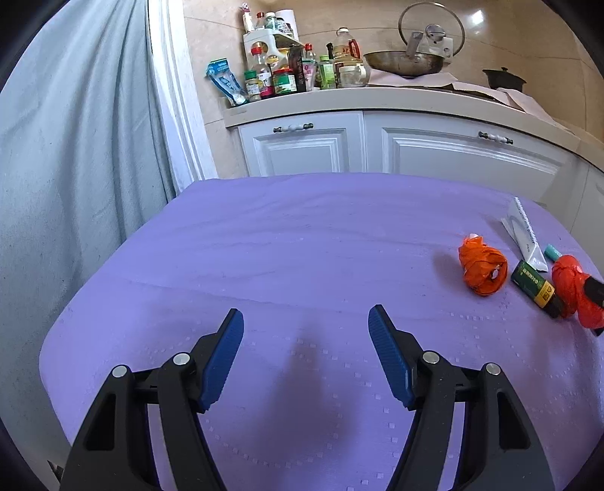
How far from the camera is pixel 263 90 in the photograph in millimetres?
573

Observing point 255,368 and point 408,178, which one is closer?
point 255,368

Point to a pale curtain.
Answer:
[76,151]

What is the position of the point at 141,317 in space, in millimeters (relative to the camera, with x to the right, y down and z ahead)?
(-172, 67, 192)

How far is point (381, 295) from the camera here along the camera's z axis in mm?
183

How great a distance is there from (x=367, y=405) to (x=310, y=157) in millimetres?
639

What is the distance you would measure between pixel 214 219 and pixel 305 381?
273 mm

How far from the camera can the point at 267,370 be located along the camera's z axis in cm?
14.4

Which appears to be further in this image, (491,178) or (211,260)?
(491,178)

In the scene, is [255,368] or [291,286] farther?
[291,286]

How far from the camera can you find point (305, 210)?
308 millimetres

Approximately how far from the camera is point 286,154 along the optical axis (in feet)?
2.123

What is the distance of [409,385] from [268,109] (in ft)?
2.279

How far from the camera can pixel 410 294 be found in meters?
0.178

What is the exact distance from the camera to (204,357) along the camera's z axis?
0.244 feet

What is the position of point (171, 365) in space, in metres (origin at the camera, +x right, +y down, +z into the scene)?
(-0.048, 0.040, 0.066)

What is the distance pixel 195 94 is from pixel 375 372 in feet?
2.256

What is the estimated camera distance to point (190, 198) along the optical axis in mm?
414

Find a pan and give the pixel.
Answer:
(404, 62)
